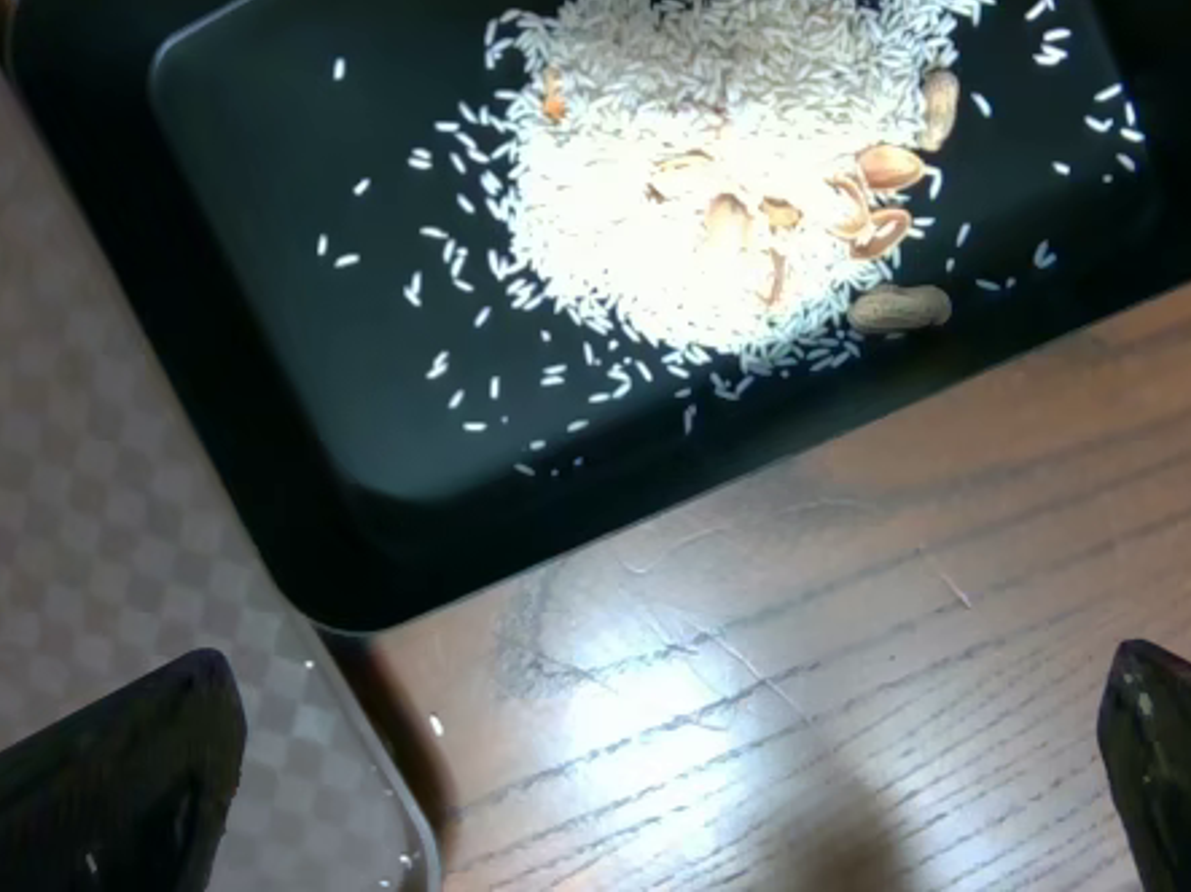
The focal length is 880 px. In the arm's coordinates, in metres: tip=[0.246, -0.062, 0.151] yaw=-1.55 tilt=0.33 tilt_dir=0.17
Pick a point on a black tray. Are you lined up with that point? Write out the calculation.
Black tray: at (396, 517)
Going straight down, the gripper lands at: (683, 483)
Offset right in the image ~ -0.088 m
Offset up in the image ~ -0.016 m
Image right, in the arm's axes = (cos(yaw), sin(yaw)) = (cos(-1.55), sin(-1.55)) = (0.021, -1.000)
Image up, in the arm's axes = (-sin(yaw), cos(yaw)) = (1.000, 0.021)
Move = offset right * image right + offset up * image up = -0.088 * (0.021, -1.000) + (-0.016) * (1.000, 0.021) = (-0.018, 0.088) m
Target = tip + move = (0.246, -0.062) + (-0.018, 0.088) = (0.228, 0.026) m
Length of the move = sqrt((-0.018)**2 + 0.088**2) = 0.090 m
Lined up (within 0.02 m)? 0.090 >= 0.02, so no
